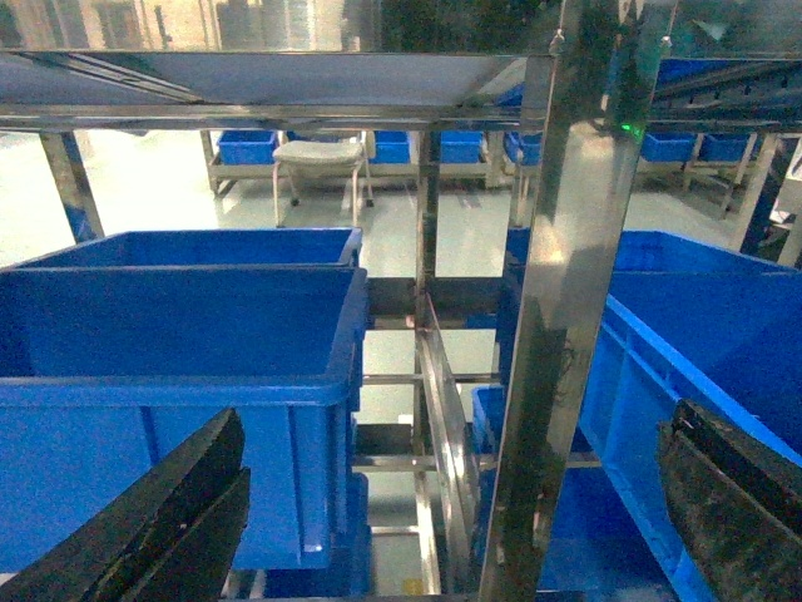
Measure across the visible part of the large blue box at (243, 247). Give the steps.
Physical size ≈ 47.4 cm
Endpoints: (65, 248), (360, 247)
Size in pixels = √((360 − 65)² + (248 − 247)²) = 295 px
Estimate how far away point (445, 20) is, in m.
0.164
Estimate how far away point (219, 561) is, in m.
0.089
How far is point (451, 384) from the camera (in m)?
0.701
